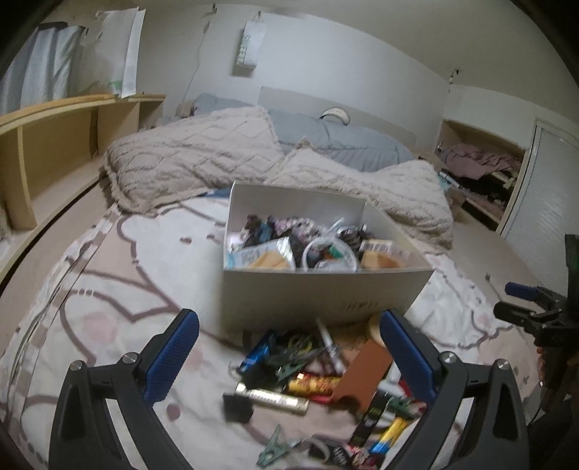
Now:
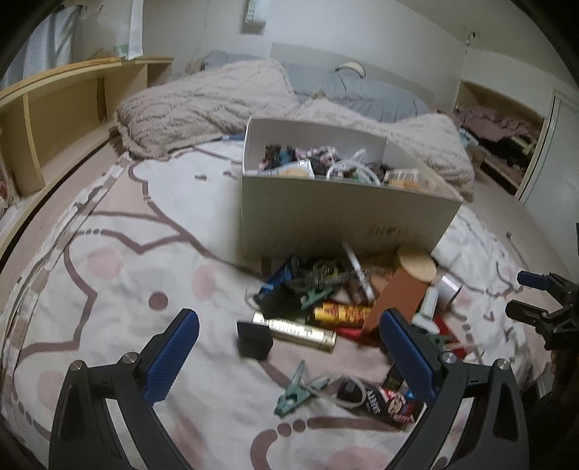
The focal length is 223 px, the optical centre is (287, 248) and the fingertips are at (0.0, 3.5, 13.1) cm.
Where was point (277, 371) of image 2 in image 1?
[258, 432]
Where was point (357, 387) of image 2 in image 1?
[319, 450]
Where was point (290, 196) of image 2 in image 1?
[268, 286]
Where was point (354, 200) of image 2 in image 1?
[328, 284]
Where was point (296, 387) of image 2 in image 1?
[274, 446]
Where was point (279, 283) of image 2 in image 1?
[258, 360]
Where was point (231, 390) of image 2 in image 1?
[219, 447]
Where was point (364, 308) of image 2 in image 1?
[334, 378]
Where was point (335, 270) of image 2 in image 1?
[309, 345]
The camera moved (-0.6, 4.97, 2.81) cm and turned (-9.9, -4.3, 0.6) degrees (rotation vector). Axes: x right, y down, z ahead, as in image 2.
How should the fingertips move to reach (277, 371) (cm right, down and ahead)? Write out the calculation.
In image 1: (258, 432)
Lens distortion: too large to triangulate
Depth ≈ 16.9 cm
Right of the camera ≈ -0.8 cm
Down from the camera ≈ 10.5 cm
Offset = (right, down, depth) - fingertips = (-0.8, 10.5, 16.9) - (0.0, 3.5, 13.1) = (-0.8, 7.0, 3.8) cm
Between the fingers? no
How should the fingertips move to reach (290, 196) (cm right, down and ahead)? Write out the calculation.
In image 1: (268, 286)
Lens distortion: small
Without the rotation = (268, 286) rotated by (9.9, 4.3, -0.6) degrees = (285, 247)
Shift in y = 247 - 196 = 51 px
Pixels from centre = 247 - 248 = -1 px
Depth = (focal length × move down - pixels from centre × move ahead) / shift = (223 × 4.97 - (-1) × 2.81) / 51 = (1108.31 - (-2.81)) / 51 = 1111.12 / 51 = 21.8 cm
Right of the camera = (x - centre x) × depth / focal length = (290 - 287) × 21.8 / 223 = 0.3 cm
Down from the camera = (y - centre y) × depth / focal length = (196 - 248) × 21.8 / 223 = -5.1 cm
Offset = (right, down, depth) - fingertips = (0.3, -5.1, 21.8) - (0.0, 3.5, 13.1) = (0.3, -8.6, 8.7) cm
Between the fingers? no
